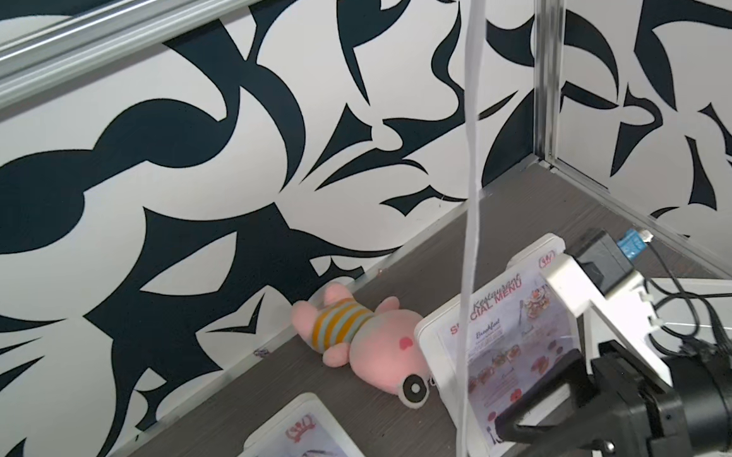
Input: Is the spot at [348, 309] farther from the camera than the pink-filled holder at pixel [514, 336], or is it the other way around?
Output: the spot at [348, 309]
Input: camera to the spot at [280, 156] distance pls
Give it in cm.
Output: roughly 56.6 centimeters
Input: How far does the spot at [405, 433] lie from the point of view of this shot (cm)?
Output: roughly 51.2 centimeters
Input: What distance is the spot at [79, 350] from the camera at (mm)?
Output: roughly 559 millimeters
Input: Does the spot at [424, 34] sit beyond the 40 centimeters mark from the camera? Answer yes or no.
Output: yes
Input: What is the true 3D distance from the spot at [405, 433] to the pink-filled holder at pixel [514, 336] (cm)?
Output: roughly 20.2 centimeters
